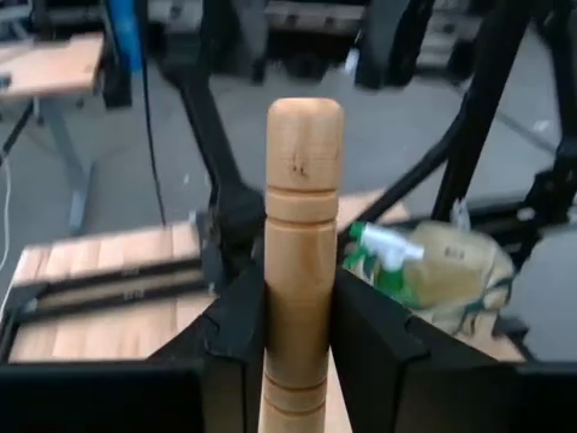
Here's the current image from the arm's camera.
Tell me how far into the scene the spot at x=560, y=268 sits, measured from the camera. Use metres. Round it. Answer in a sentence.
I'd estimate 1.9 m.
Please verify whether the lens is less than 3 m from the spot at x=535, y=331.
Yes.
In the actual world, the spot at x=390, y=398 is how far from the spot at x=535, y=331 in metres? Round it. Tell me briefly.
1.8 m
